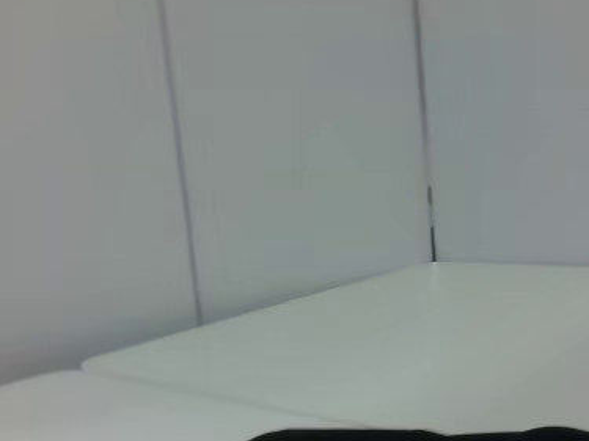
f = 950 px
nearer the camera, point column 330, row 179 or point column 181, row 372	Point column 181, row 372
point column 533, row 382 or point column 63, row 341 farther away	Point column 63, row 341
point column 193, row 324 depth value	1069 mm
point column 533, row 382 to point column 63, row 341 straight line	486 mm
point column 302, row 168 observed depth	1168 mm
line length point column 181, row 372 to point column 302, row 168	388 mm
